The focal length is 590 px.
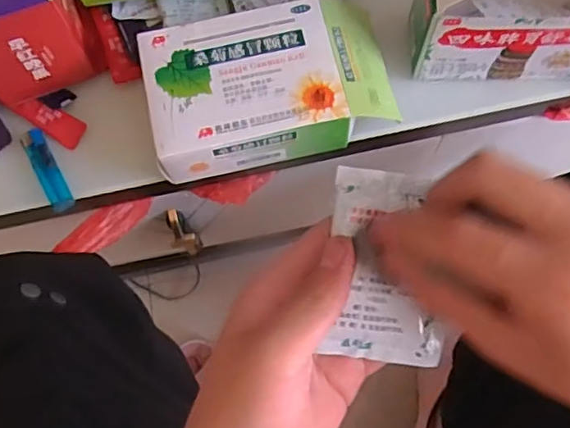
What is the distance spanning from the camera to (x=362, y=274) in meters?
0.26

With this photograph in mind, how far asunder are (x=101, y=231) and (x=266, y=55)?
22.0 cm

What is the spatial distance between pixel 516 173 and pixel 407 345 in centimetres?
10.0

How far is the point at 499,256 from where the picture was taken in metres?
0.21

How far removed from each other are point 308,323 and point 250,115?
246 mm

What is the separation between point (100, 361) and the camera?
44.9cm

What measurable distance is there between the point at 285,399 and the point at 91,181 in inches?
13.26

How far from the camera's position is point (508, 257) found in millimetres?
207

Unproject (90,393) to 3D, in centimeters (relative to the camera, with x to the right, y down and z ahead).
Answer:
(-14.0, 12.9, 42.6)

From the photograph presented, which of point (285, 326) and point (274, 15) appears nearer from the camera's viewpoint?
point (285, 326)

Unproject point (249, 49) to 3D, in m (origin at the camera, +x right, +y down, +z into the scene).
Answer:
(-0.028, -0.131, 0.466)

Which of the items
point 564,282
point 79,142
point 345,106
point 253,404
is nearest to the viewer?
point 564,282

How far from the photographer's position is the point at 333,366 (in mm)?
274

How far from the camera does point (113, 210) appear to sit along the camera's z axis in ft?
1.82

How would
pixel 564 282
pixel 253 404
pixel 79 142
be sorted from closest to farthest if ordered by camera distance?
pixel 564 282, pixel 253 404, pixel 79 142

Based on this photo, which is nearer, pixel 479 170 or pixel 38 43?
pixel 479 170

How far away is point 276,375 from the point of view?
231mm

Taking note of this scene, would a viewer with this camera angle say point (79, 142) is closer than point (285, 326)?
No

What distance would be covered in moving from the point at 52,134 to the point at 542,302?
43.6 cm

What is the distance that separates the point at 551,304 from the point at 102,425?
33.8 cm

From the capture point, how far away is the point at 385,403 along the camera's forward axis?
2.879 feet

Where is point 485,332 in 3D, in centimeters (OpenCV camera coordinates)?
(8.0, 4.8, 23.5)

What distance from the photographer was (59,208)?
0.50 m
